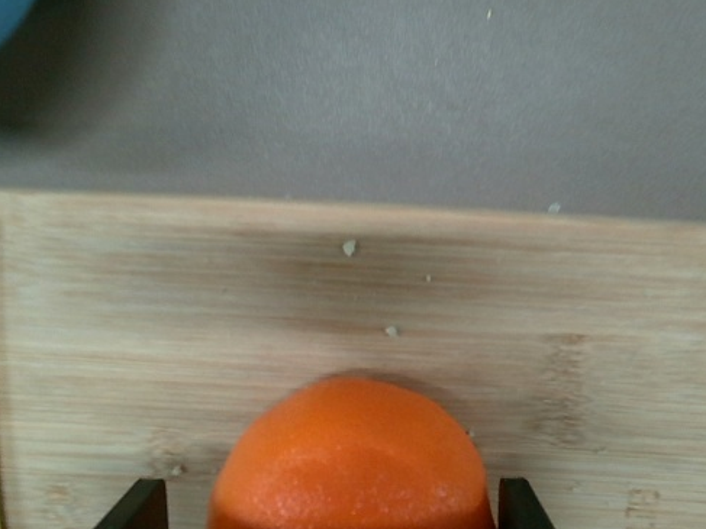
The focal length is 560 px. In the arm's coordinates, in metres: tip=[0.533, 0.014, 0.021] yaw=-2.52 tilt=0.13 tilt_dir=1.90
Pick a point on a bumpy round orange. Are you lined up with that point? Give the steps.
Bumpy round orange: at (351, 512)
Where the gripper would land: (334, 491)
Gap right in the image ≈ 0.008 m
Gap up in the image ≈ 0.019 m (as if seen from straight overhead; perspective puts the point's pixel below the landing spot)
Image right, in the arm's axes = (cos(yaw), sin(yaw)) = (cos(-2.52), sin(-2.52)) = (-0.813, -0.582)
Image up, in the arm's axes = (-sin(yaw), cos(yaw)) = (0.582, -0.813)
Move = gap right × image right + gap up × image up = 0.008 × (-0.813, -0.582) + 0.019 × (0.582, -0.813) = (0.005, -0.020) m
New position = tip + move = (0.533, 0.014) + (0.005, -0.020) = (0.538, -0.006) m
Length of the move = √(0.005² + (-0.020)²) = 0.021 m
Lined up (within 0.02 m)? 0.021 ≥ 0.02, so no
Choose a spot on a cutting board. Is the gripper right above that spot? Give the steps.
Cutting board: at (583, 344)
Where the gripper would land: (334, 491)
Gap right in the image ≈ 0.075 m
Gap up in the image ≈ 0.038 m
Image right, in the arm's axes = (cos(yaw), sin(yaw)) = (cos(-2.52), sin(-2.52)) = (-0.813, -0.582)
Image up, in the arm's axes = (-sin(yaw), cos(yaw)) = (0.582, -0.813)
Move = gap right × image right + gap up × image up = 0.075 × (-0.813, -0.582) + 0.038 × (0.582, -0.813) = (-0.039, -0.075) m
New position = tip + move = (0.533, 0.014) + (-0.039, -0.075) = (0.494, -0.061) m
Length of the move = √((-0.039)² + (-0.075)²) = 0.085 m
Lined up (within 0.02 m)? 0.085 ≥ 0.02, so no
